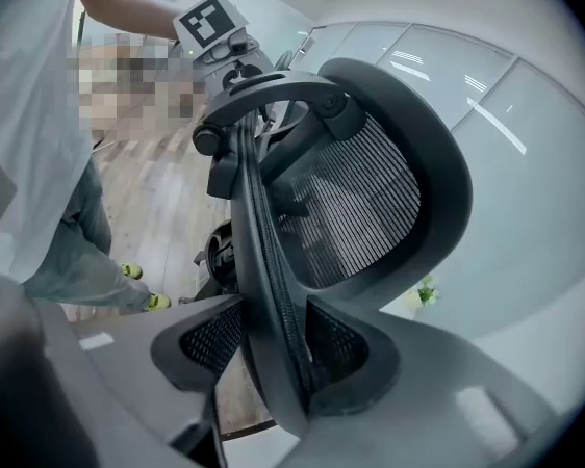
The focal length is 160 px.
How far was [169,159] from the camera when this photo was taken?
3.494ft

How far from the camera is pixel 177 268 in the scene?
795 millimetres

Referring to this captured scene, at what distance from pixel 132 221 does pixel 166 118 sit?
1.457 m

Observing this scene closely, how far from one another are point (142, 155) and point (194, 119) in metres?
1.002

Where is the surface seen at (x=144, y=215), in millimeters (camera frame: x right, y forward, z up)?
(-975, 783, 104)

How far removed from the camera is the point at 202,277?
85.5 cm

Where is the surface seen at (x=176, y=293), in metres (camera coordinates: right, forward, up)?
(-0.641, 0.732, -0.351)

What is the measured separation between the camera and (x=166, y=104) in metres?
1.305

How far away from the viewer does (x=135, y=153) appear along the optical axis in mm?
875

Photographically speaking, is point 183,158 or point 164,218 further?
point 183,158

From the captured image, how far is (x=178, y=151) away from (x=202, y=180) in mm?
446

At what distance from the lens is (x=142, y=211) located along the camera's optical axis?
782 mm

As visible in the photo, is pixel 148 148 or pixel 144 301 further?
pixel 148 148

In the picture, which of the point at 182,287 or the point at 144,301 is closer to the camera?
the point at 144,301

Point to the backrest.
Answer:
(352,209)

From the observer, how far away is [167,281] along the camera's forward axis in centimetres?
73.0

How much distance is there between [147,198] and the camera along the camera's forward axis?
835 mm

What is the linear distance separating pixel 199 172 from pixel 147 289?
1.055 meters
